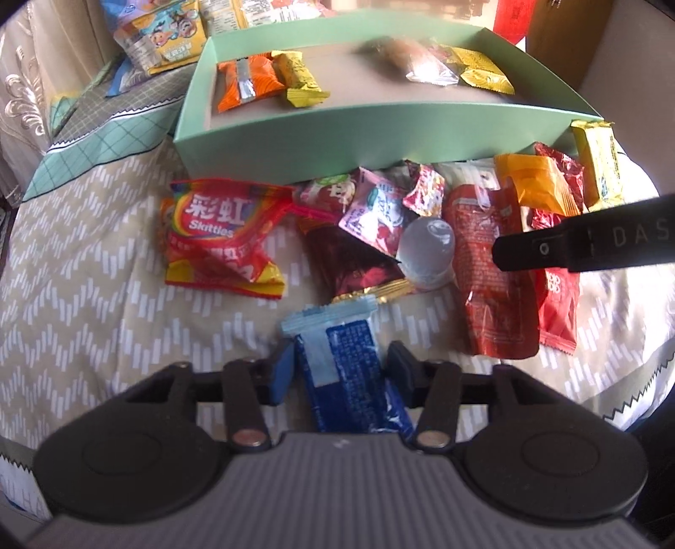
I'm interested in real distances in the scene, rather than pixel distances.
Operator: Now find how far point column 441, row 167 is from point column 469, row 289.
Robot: 11.0 centimetres
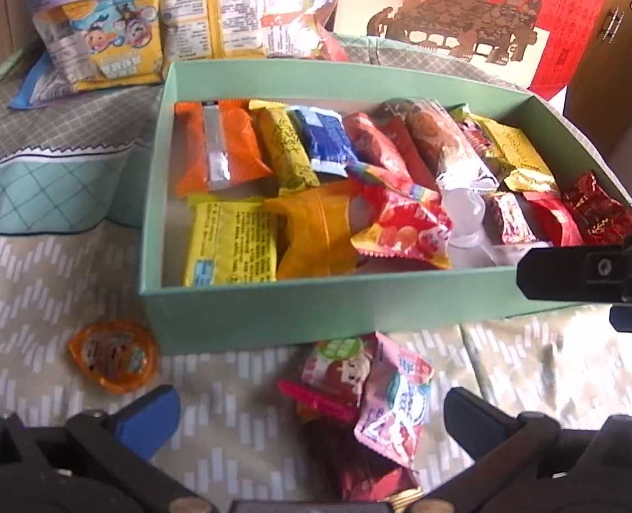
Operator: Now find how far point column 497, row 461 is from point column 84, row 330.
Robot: 20.7 centimetres
